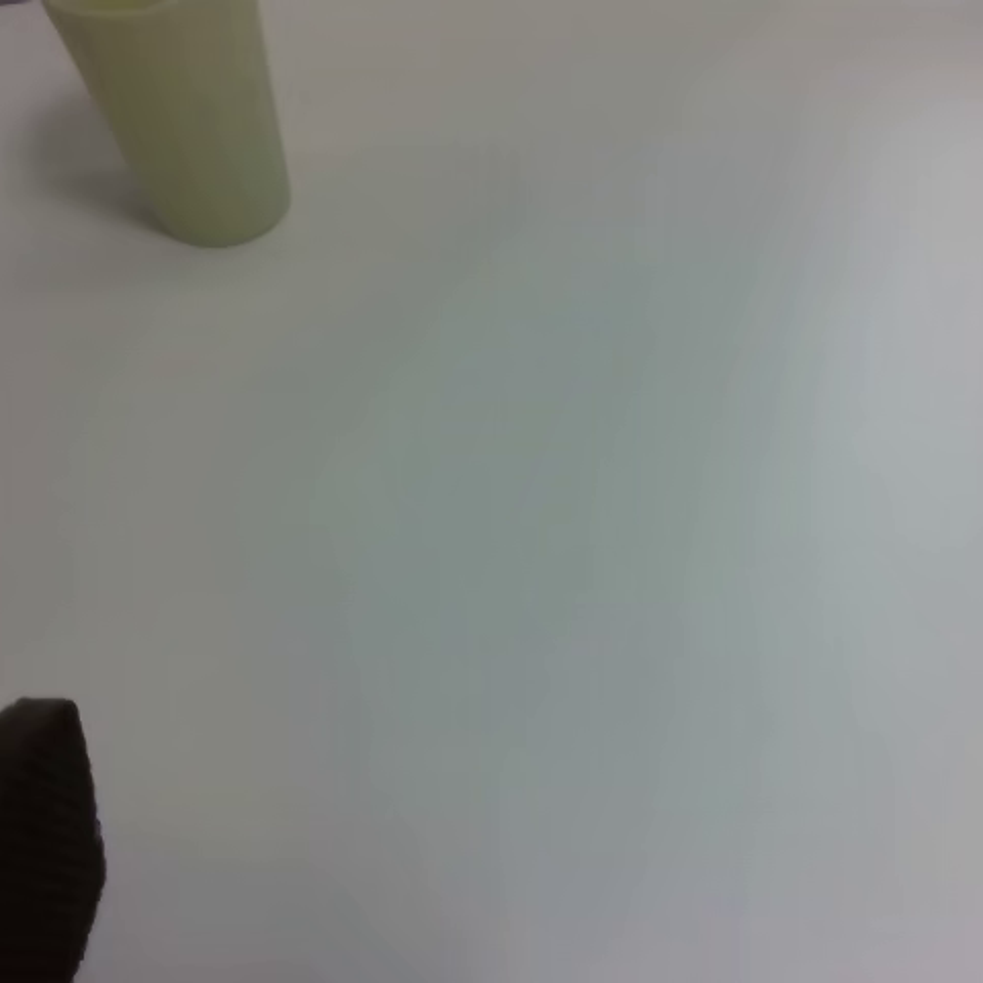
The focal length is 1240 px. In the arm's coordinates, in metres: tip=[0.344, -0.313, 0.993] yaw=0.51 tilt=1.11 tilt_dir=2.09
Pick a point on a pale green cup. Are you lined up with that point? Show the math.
Pale green cup: pixel (173, 113)
Spot straight below the gripper: below the picture
Gap right in the picture ≈ -0.134 m
Gap up in the picture ≈ 0.333 m
Picture right, in the arm's axes = (cos(yaw), sin(yaw)) = (cos(0.51), sin(0.51)) = (0.873, 0.488)
Picture up, in the arm's axes = (-sin(yaw), cos(yaw)) = (-0.488, 0.873)
Move = gap right × picture right + gap up × picture up = -0.134 × (0.873, 0.488) + 0.333 × (-0.488, 0.873) = (-0.279, 0.225) m
Target = tip + move = (0.344, -0.313) + (-0.279, 0.225) = (0.065, -0.088) m
Length of the move = √((-0.279)² + 0.225²) = 0.358 m
Lined up (within 0.02 m)? 0.358 ≥ 0.02, so no
